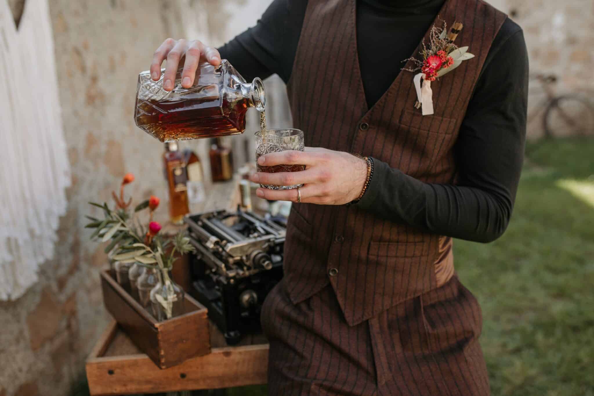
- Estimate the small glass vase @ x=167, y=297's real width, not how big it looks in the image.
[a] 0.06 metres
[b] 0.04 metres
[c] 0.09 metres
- a
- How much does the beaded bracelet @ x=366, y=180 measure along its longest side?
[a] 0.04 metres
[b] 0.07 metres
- b
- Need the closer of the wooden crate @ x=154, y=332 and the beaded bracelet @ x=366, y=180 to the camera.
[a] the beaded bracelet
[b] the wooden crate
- a
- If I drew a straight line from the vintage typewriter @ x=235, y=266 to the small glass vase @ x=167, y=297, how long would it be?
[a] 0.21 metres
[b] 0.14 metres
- b
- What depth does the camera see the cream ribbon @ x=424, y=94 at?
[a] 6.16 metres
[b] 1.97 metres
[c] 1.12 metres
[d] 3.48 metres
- c
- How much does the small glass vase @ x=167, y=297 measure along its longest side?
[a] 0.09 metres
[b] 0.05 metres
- a
